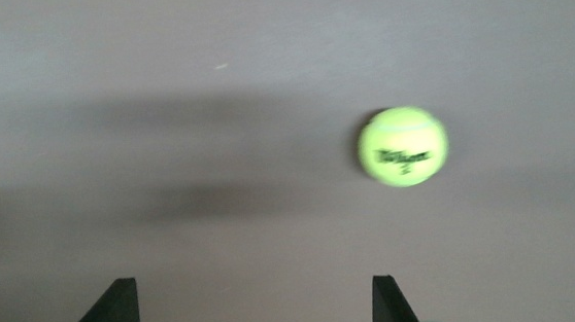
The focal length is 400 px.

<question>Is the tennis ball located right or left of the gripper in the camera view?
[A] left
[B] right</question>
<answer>[B]</answer>
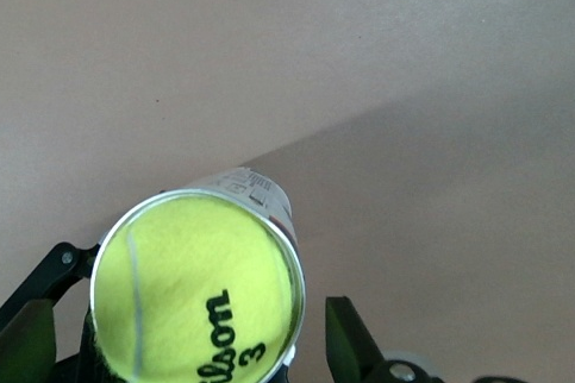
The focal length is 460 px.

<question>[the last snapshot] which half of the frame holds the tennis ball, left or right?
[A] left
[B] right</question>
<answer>[A]</answer>
